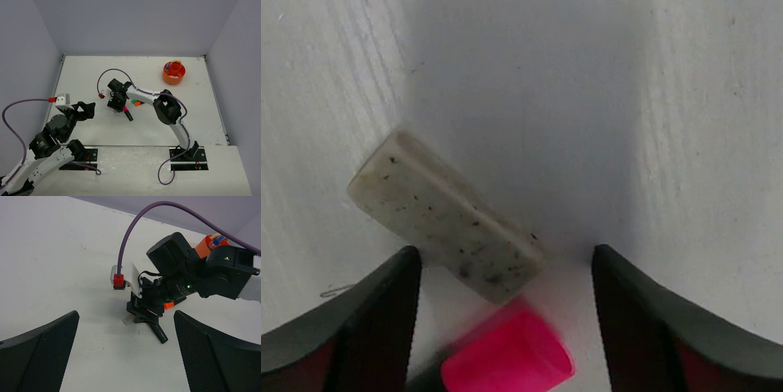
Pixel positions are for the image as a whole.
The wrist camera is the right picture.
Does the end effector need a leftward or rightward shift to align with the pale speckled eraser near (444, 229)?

left

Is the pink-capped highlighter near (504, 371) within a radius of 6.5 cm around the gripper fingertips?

yes

